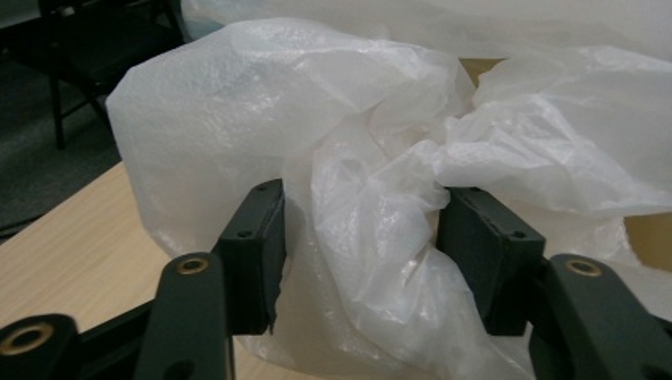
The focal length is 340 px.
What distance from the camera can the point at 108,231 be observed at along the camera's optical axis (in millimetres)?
428

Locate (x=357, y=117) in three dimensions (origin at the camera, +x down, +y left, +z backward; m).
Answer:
(-0.023, -0.008, -0.112)

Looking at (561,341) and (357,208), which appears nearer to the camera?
(561,341)

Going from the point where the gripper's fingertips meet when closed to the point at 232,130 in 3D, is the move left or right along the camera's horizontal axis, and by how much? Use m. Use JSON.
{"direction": "left", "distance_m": 0.041}

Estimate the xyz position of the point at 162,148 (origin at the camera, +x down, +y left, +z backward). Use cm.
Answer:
(-1.3, 5.3, -10.7)

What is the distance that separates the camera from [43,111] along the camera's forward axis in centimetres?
149.5

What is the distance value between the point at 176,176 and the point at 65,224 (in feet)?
1.419

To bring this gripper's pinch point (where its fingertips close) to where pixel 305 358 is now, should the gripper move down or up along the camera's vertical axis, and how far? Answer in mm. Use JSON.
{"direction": "down", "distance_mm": 53}

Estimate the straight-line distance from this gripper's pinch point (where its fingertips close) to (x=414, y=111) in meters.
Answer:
0.036

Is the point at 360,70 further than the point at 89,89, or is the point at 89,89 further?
the point at 89,89

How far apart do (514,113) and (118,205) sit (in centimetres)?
49.5

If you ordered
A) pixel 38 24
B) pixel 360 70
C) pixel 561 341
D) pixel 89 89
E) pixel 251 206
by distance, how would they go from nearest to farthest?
pixel 561 341 → pixel 251 206 → pixel 360 70 → pixel 89 89 → pixel 38 24

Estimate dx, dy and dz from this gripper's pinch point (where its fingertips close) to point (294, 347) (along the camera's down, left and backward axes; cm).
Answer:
(4.8, 2.4, -0.5)

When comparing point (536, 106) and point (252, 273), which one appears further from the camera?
point (536, 106)

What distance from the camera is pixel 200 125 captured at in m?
0.103

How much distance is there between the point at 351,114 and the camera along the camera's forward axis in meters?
0.110

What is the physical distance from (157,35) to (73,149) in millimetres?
609

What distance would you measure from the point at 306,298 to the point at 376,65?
76mm

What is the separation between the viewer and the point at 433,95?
0.113m

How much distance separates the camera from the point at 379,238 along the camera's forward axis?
9.3cm

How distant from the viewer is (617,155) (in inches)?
3.85

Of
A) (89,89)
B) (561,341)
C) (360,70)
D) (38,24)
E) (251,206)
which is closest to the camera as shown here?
(561,341)

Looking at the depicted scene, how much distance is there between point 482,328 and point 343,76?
0.081 metres

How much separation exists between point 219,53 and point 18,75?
2217mm

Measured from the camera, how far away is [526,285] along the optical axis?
0.075 meters

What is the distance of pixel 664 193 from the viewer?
0.095m

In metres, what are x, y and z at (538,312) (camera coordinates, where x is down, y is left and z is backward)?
(0.026, -0.043, -0.072)
